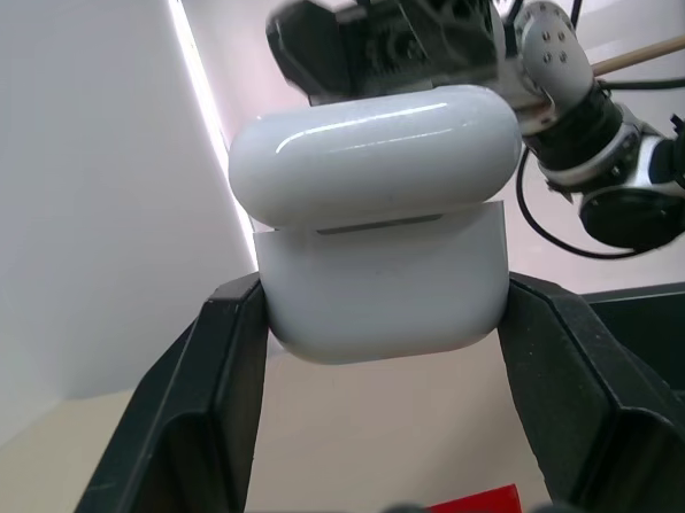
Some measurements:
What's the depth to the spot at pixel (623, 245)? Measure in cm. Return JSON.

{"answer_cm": 33.1}

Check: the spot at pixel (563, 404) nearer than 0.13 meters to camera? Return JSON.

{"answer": true}

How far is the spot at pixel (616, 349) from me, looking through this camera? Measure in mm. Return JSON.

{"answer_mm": 65}

